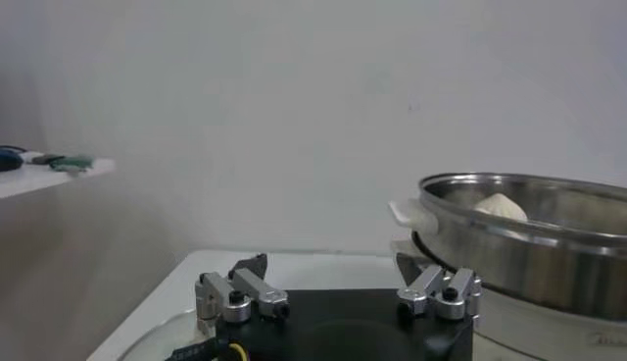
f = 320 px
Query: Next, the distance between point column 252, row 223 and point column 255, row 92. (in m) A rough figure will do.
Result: roughly 0.28 m
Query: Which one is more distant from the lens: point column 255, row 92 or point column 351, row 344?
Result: point column 255, row 92
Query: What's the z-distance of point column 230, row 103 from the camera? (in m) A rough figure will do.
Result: roughly 0.66 m
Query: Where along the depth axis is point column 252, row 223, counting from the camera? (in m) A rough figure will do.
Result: roughly 0.72 m
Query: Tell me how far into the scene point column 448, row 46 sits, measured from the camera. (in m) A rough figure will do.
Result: roughly 0.63 m
